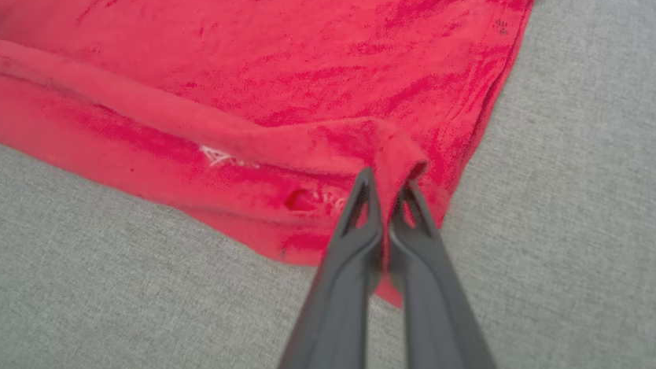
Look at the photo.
Given point (550, 72) and point (231, 19), return the one closer to the camera. Reply in plain English.
Looking at point (550, 72) and point (231, 19), what sits nearer the lens is point (550, 72).
Given point (652, 281) and point (131, 94), return the one closer to the camera. Reply in plain English.
Looking at point (652, 281) and point (131, 94), what sits nearer the lens is point (652, 281).
Find the distance between point (166, 315) and point (550, 72). Reply in plain English.
Point (550, 72) lies at a distance from point (166, 315) of about 24 cm.
